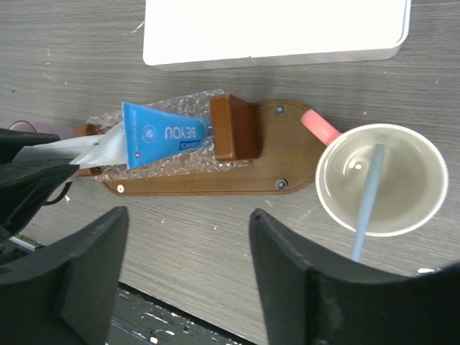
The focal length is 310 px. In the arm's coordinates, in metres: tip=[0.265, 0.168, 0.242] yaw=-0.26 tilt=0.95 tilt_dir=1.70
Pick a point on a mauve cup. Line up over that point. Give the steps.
Mauve cup: pixel (412, 187)
Going straight down, the gripper lands at: (279, 189)
Error right in the picture ~ 0.114 m
Error up in the picture ~ 0.008 m
Picture right, in the arm's axes = (cos(yaw), sin(yaw)) = (cos(-0.26), sin(-0.26)) = (0.966, -0.257)
Picture up, in the arm's axes = (-sin(yaw), cos(yaw)) = (0.257, 0.966)
Move = error right * picture right + error up * picture up = 0.114 * (0.966, -0.257) + 0.008 * (0.257, 0.966) = (0.112, -0.022) m
New position = tip + move = (0.265, 0.168) + (0.112, -0.022) = (0.377, 0.146) m
Length of the move = sqrt(0.112**2 + (-0.022)**2) = 0.114 m
Already lined up (within 0.02 m)? 0.114 >= 0.02, so no
